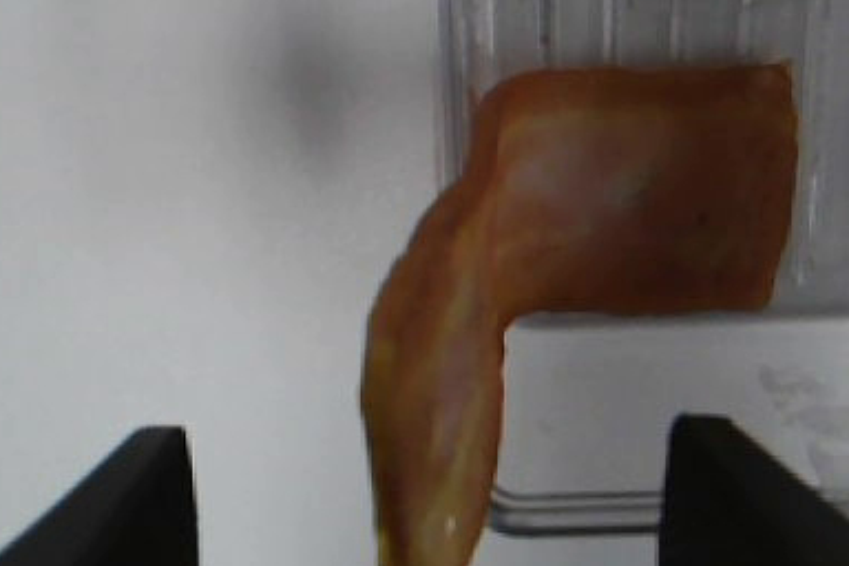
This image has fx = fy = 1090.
Which way should I jog the tool to line it up with the bacon @ 544,248, left or right? -> Right.
How far forward along the tool axis does the bacon @ 544,248 sit relative to the gripper's fingertips in mm? -> 69 millimetres.
